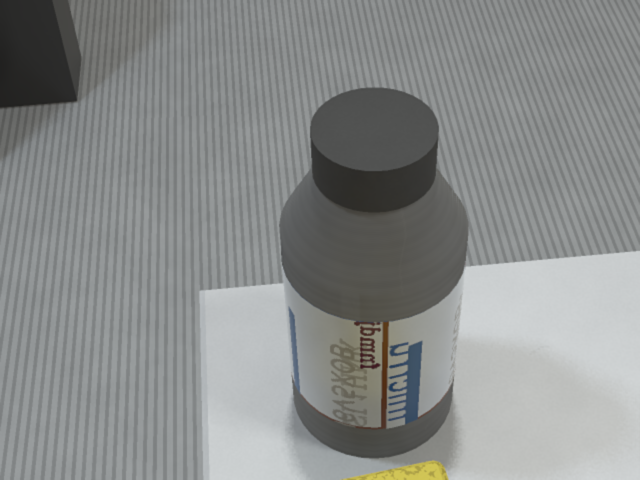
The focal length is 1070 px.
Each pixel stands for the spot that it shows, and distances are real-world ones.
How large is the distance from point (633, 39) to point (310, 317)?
1499 millimetres

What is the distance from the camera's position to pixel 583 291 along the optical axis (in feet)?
1.142

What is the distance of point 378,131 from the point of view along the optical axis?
24.8 centimetres

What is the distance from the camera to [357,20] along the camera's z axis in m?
1.708

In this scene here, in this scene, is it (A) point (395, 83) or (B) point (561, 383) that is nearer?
(B) point (561, 383)

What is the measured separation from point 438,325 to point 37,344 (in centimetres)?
106.8

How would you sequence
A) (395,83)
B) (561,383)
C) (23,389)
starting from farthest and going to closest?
(395,83), (23,389), (561,383)

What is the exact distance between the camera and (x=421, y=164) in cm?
24.3

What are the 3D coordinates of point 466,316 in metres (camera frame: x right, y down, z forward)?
(0.047, 0.024, 0.342)

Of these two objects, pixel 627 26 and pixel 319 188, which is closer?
pixel 319 188

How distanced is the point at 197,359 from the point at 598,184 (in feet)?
1.925

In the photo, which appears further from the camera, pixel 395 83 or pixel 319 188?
pixel 395 83

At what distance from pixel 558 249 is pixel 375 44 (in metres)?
0.493

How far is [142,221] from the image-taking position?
140.9cm

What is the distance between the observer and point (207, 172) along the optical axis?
57.92 inches

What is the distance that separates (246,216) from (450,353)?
1128mm

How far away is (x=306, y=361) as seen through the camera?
28.8 cm

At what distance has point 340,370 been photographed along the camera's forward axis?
280 mm

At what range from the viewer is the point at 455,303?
27.6cm

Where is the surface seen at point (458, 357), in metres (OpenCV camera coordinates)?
(0.043, 0.036, 0.331)

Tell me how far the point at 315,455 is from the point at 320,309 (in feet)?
0.203

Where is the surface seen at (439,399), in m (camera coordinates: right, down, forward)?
(0.034, 0.045, 0.300)

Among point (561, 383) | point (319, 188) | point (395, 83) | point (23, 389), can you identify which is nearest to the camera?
point (319, 188)
